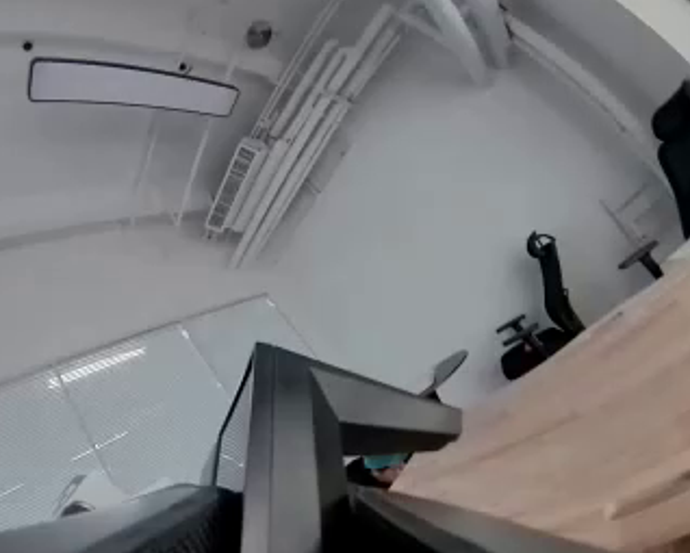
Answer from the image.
[INFO] the point at (571, 319) distance from lens (feet): 6.3
[INFO] foreground pick, the point at (461, 358) vs the point at (300, 322): point at (461, 358)
[INFO] 3D dist the point at (233, 311) to the point at (461, 358) (feet): 6.7
[INFO] farther from camera (the point at (122, 467) vs the point at (534, 276)): point at (534, 276)
[INFO] measured depth of the point at (233, 311) (feet): 9.8
